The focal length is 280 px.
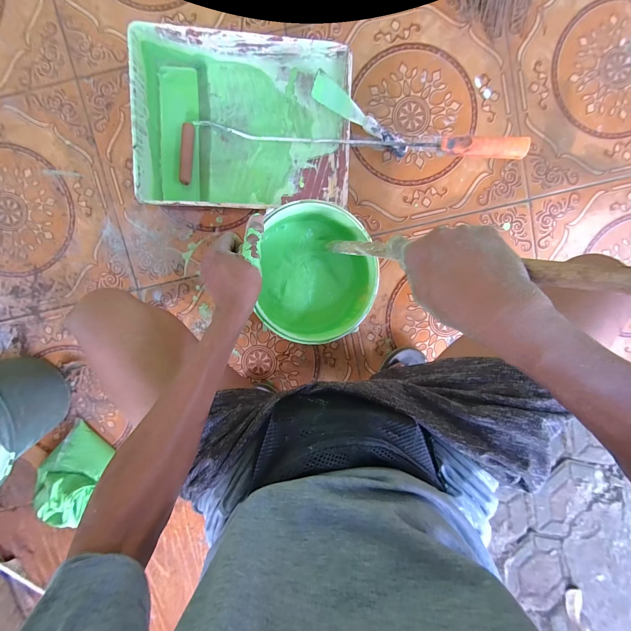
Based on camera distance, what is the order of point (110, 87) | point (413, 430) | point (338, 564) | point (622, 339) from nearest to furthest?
point (338, 564) < point (413, 430) < point (110, 87) < point (622, 339)

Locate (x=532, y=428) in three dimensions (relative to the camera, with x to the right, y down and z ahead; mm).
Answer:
(237, 123, 302)

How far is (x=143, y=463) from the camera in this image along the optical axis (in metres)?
0.24

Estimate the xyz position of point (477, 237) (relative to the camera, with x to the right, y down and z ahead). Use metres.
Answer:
(0.128, -0.061, 0.218)

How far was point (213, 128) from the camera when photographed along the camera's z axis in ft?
1.69

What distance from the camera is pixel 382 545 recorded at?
22.5cm

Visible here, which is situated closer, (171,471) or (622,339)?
(171,471)

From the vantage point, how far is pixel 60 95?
52.4 cm

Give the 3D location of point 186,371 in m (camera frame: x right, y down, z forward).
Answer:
(-0.128, 0.056, 0.275)

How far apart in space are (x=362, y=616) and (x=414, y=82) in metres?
0.76

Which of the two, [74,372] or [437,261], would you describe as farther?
[74,372]

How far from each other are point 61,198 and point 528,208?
925 millimetres

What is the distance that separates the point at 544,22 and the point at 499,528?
107.5 centimetres

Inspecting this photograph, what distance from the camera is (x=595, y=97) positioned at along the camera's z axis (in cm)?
53.8

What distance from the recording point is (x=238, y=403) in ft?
1.24

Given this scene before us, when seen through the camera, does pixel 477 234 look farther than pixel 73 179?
No

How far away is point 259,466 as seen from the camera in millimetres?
319

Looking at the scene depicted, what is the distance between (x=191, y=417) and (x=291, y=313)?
22.5cm

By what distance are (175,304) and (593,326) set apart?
2.154 feet

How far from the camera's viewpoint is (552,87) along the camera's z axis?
534 mm

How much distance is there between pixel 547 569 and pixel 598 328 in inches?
29.46

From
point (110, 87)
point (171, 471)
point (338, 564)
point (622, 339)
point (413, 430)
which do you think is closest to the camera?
point (338, 564)

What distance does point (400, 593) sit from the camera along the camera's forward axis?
20.6 cm
